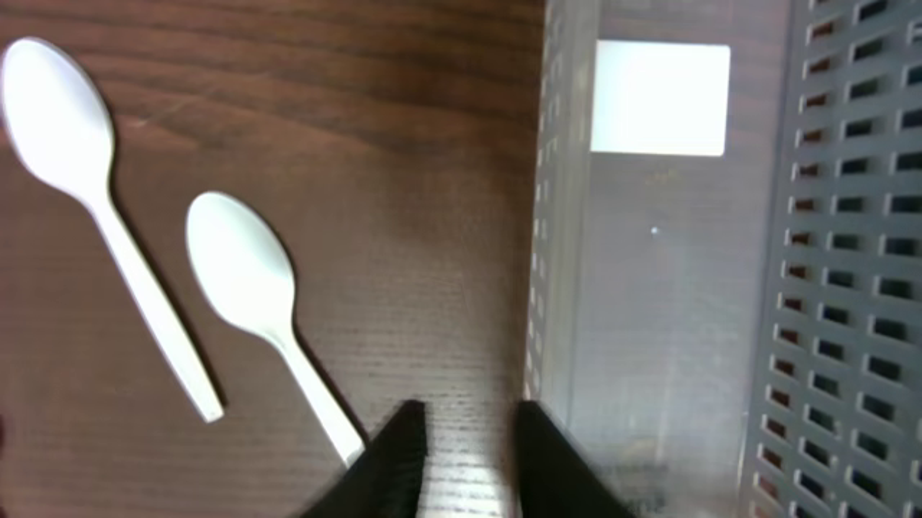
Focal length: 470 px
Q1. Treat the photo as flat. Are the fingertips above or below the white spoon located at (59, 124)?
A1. Below.

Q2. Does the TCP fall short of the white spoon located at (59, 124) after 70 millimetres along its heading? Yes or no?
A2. Yes.

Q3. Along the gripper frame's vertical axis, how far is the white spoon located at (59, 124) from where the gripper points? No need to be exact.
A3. Up 4 centimetres.

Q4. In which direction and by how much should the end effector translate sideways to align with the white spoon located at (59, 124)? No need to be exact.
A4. Left 16 centimetres.

